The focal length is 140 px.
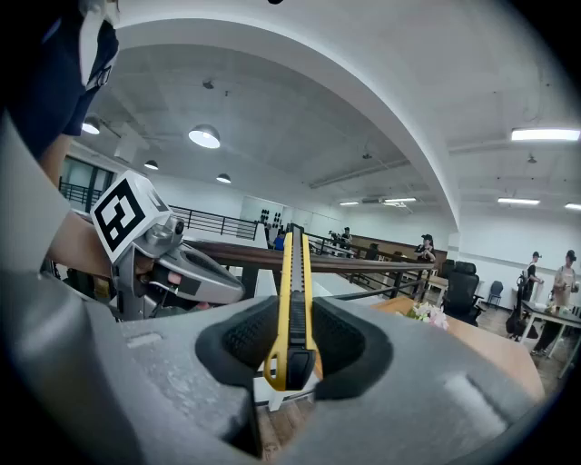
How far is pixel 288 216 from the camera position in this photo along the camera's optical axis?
20.261 ft

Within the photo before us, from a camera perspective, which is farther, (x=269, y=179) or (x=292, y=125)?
(x=269, y=179)

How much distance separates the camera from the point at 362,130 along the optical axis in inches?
96.15

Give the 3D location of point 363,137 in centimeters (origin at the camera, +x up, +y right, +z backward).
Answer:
(214.6, 163.3, -263.8)

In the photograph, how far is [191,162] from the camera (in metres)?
4.171

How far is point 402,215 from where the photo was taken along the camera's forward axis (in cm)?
488.0

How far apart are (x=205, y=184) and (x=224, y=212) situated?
4.454 ft

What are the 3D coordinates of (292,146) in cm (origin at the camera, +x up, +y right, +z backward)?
(250.2, -2.7, -376.5)

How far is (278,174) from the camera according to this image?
5.648 m

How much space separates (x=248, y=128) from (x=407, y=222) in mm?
6591

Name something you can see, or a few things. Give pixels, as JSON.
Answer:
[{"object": "yellow knife", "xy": [290, 272]}]

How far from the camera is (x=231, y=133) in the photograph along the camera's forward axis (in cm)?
334.2

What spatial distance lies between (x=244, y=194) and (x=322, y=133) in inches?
151.81

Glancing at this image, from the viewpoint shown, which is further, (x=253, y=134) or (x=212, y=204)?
(x=212, y=204)

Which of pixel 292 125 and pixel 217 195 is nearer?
pixel 292 125

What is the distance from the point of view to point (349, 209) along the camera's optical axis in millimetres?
6551

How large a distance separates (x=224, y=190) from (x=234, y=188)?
0.417 m

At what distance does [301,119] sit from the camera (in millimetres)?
2606
